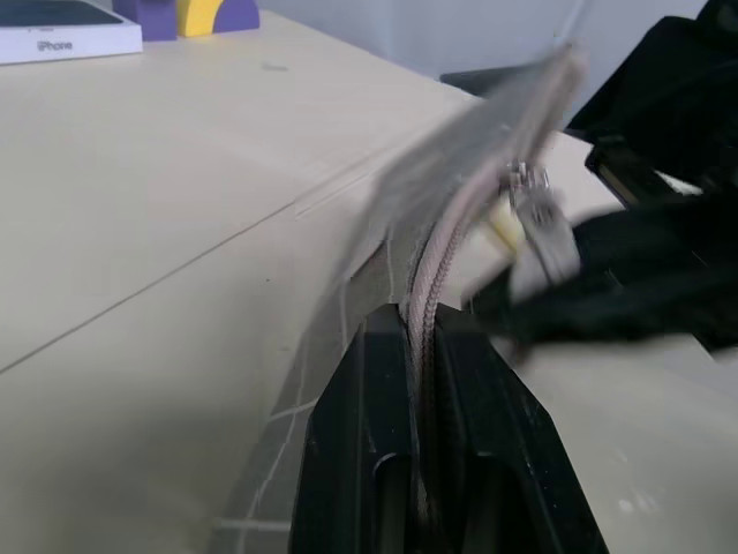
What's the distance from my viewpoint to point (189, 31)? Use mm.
533 mm
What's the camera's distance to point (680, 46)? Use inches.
32.4 in
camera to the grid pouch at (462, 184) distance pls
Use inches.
3.9 in
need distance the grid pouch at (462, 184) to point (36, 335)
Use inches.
7.4 in
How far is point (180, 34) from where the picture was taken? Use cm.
53.2 cm
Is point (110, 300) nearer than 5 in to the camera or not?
nope
